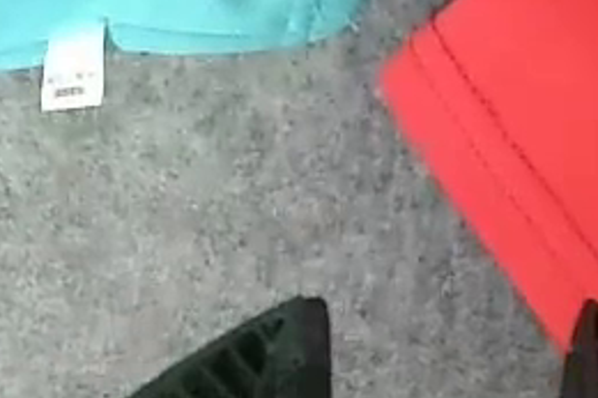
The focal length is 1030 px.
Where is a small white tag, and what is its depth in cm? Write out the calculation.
Pixel: (74, 56)
Edge pixels: (44, 67), (102, 67)
Size in the image = 102 - 44 = 58 px
Actual size ≈ 1.2 cm
Distance = focal length * actual size / size in the image = 1030 * 1.2 / 58 = 21.3 cm
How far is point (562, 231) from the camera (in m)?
0.193
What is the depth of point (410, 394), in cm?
25.5
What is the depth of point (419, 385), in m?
0.254
